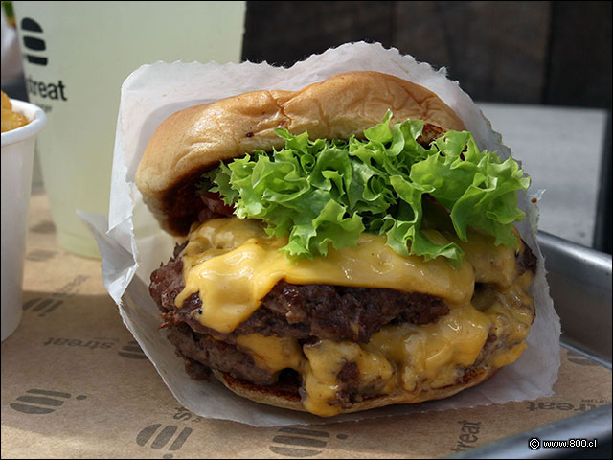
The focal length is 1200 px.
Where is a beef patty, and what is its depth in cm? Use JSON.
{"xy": [290, 319], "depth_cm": 31.6}
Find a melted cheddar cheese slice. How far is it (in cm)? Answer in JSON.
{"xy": [371, 264], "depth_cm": 32.0}
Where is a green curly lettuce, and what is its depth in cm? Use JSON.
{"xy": [373, 189], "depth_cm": 32.2}
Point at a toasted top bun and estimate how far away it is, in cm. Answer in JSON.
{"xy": [259, 124], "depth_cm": 33.4}
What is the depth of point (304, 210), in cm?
31.9
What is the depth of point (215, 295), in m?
0.321
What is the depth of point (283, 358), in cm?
32.9
